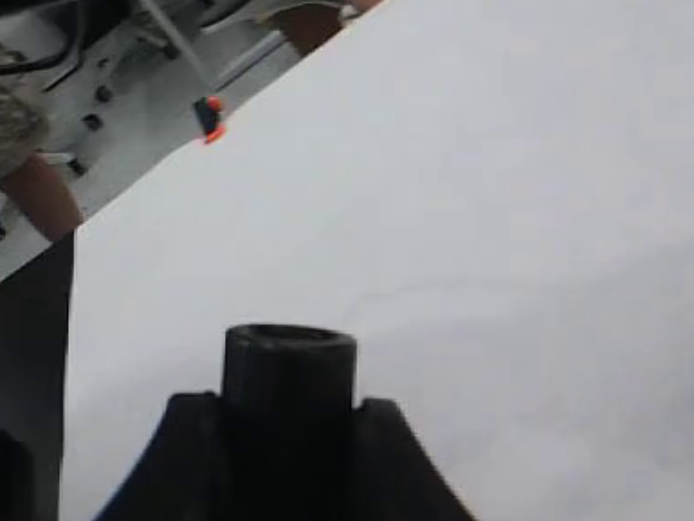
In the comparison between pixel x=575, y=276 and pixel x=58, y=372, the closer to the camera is pixel x=575, y=276.
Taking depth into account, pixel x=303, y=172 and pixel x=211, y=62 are 293.8 centimetres apart.
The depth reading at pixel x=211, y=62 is 332.0 centimetres.
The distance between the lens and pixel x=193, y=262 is 51.5 centimetres.
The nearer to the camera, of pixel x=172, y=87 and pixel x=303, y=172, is pixel x=303, y=172.
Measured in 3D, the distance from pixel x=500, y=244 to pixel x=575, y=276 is 4.4 centimetres.
